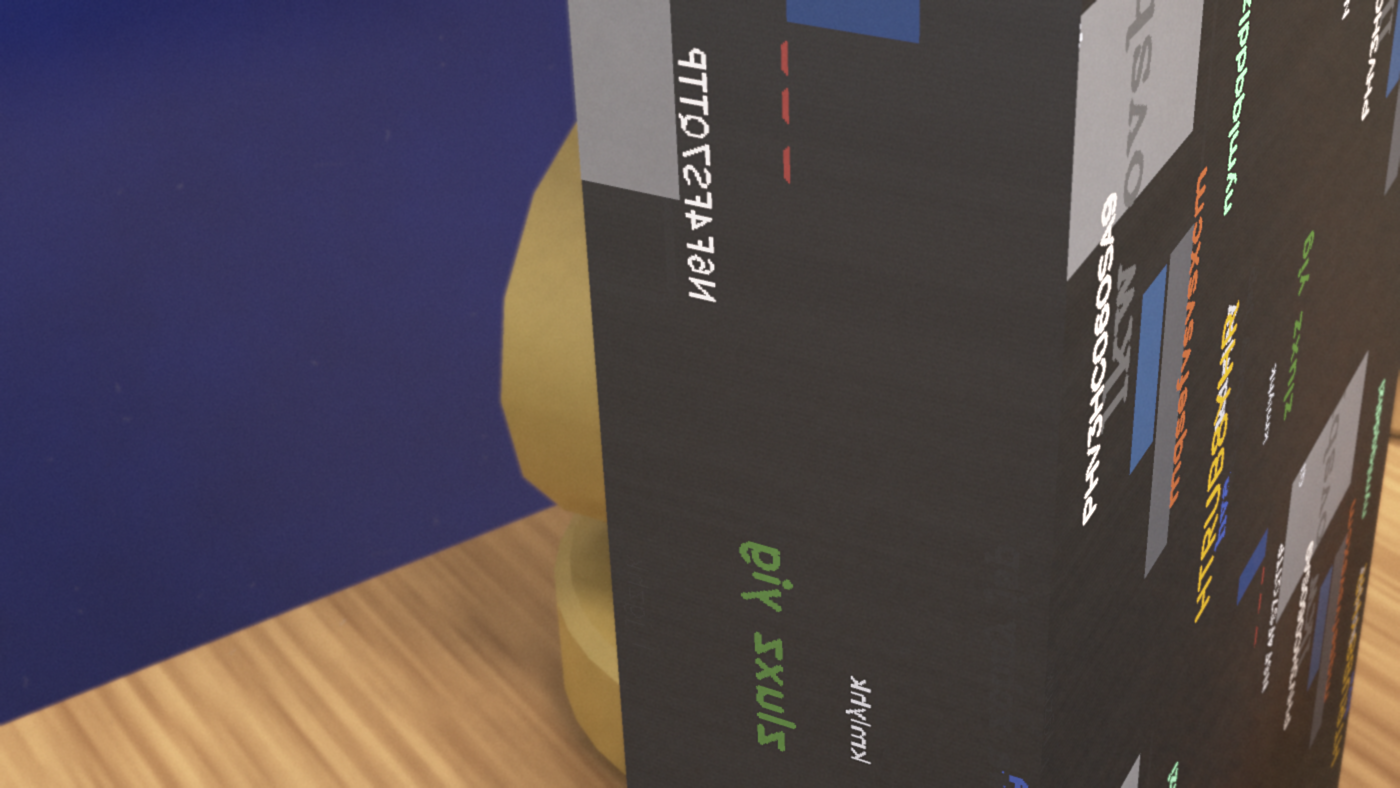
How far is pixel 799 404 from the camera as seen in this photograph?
0.763 feet

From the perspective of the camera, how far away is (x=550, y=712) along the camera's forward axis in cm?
53.5

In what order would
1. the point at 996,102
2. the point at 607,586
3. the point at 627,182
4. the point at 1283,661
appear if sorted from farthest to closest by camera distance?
the point at 607,586, the point at 1283,661, the point at 627,182, the point at 996,102

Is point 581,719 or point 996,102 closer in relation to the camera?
point 996,102

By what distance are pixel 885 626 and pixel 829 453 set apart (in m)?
0.022

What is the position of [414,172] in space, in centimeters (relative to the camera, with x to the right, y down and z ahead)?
(-10.6, -8.3, 81.4)

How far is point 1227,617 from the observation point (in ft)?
1.027

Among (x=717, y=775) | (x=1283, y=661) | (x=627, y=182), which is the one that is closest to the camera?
(x=627, y=182)

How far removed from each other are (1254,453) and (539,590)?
0.303 meters

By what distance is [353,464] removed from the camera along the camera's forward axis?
854 millimetres

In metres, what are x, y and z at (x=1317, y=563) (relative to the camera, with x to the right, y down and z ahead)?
(0.105, 0.029, 0.370)

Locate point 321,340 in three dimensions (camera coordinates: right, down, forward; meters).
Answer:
(-0.142, -0.020, 0.821)

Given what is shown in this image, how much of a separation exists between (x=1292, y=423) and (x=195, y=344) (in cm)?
54.1

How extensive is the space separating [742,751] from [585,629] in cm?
24.8

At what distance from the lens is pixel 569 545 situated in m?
0.536

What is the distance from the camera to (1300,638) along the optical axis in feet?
1.220

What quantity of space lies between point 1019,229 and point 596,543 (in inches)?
13.20

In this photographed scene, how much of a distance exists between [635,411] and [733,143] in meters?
0.038

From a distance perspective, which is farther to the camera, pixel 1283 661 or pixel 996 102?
pixel 1283 661

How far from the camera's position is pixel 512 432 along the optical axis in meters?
0.494

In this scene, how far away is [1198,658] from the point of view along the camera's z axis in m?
0.302

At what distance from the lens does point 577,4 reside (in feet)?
0.728
